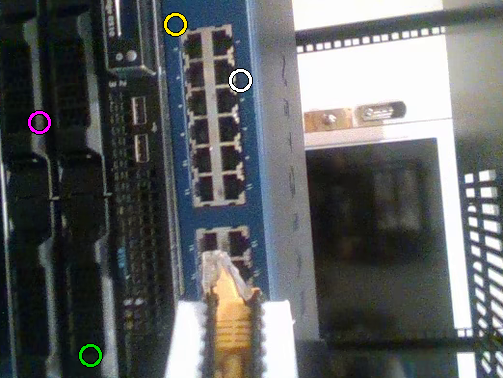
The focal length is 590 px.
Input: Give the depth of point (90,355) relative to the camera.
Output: 28.1 centimeters from the camera.
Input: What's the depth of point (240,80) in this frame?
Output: Maybe 28.6 centimeters.
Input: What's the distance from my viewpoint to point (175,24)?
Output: 28.7 centimeters or so.
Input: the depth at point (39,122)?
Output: Estimated at 28.7 centimeters.
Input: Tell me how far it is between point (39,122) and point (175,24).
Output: Somewhere around 8.2 centimeters.
